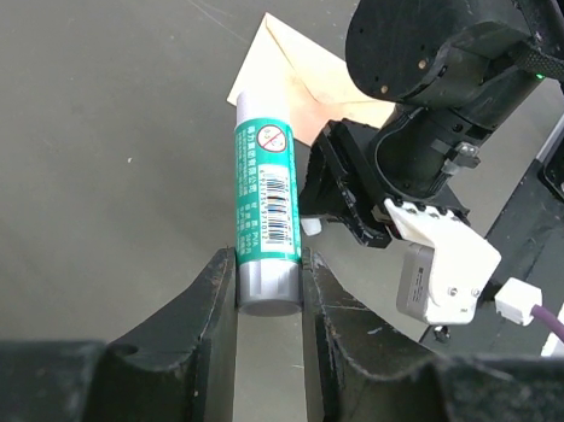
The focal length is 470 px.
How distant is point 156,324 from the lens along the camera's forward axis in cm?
8.9

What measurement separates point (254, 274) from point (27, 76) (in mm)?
303

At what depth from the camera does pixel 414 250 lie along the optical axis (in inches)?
10.91

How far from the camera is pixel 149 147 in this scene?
0.37 metres

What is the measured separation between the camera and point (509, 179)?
54.5 centimetres

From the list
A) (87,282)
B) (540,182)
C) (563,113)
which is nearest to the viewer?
(87,282)

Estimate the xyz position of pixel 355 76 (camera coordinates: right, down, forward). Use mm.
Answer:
(36, -67, 234)

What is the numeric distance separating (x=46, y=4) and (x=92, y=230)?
19.0 centimetres

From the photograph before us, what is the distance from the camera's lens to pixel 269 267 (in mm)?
137

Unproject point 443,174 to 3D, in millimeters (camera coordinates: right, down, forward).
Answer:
(102, -23, 299)

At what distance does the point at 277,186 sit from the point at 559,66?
16.3 centimetres

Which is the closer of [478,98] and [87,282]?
[478,98]

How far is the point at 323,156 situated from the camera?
1.188 feet

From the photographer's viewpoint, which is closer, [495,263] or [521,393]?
[521,393]

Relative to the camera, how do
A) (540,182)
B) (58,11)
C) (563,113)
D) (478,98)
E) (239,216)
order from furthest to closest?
(563,113) > (540,182) > (58,11) > (478,98) > (239,216)

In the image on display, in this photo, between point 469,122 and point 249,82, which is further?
point 249,82

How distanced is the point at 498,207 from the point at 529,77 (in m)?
0.30

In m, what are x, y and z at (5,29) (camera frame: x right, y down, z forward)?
(-0.211, -0.139, 0.348)

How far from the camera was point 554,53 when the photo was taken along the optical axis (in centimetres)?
22.8

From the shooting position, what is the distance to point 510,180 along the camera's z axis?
0.55 metres

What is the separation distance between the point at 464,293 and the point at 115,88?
296 mm

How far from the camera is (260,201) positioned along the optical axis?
0.14 metres

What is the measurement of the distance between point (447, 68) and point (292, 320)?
0.24m
